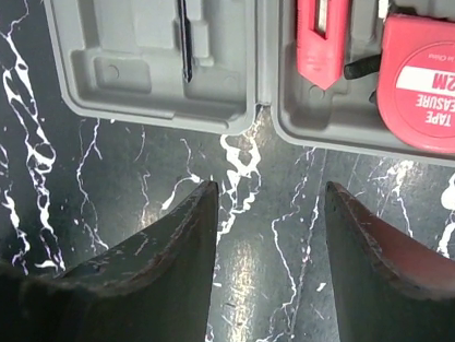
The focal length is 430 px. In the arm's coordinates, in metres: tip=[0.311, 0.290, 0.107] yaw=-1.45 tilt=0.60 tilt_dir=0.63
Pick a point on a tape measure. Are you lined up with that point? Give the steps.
Tape measure: at (452, 86)
Where the gripper would land, going straight down: (322, 128)
Gap right in the image ~ 0.058 m
Gap up in the image ~ 0.027 m
Image right, in the arm's axes = (cos(yaw), sin(yaw)) = (cos(-1.45), sin(-1.45)) = (0.121, -0.993)
Image up, in the arm's axes = (-sin(yaw), cos(yaw)) = (0.993, 0.121)
Move = gap right * image right + gap up * image up = 0.058 * (0.121, -0.993) + 0.027 * (0.993, 0.121) = (0.034, -0.054) m
Target = tip + move = (0.311, 0.290) + (0.034, -0.054) = (0.345, 0.236) m
Length of the move = sqrt(0.034**2 + (-0.054)**2) = 0.064 m
Lined up (within 0.02 m)? 0.064 >= 0.02, so no
